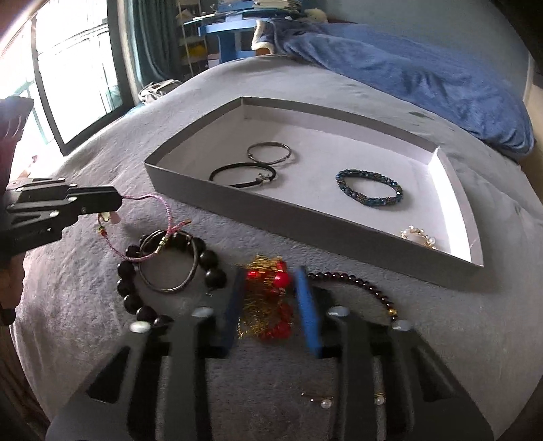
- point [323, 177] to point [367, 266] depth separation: 2.4 inches
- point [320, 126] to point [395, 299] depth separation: 5.4 inches
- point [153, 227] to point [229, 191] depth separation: 1.0 inches
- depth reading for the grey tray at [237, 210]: 5.8 inches
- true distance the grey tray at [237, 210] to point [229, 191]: 0.7 inches
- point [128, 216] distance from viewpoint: 6.5 inches
